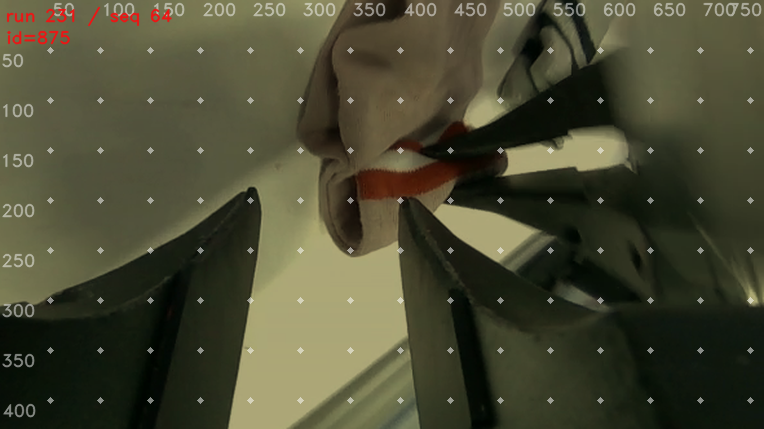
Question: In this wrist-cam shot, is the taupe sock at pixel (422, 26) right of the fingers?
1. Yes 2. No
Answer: 1

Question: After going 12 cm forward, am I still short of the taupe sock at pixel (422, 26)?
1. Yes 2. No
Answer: 2

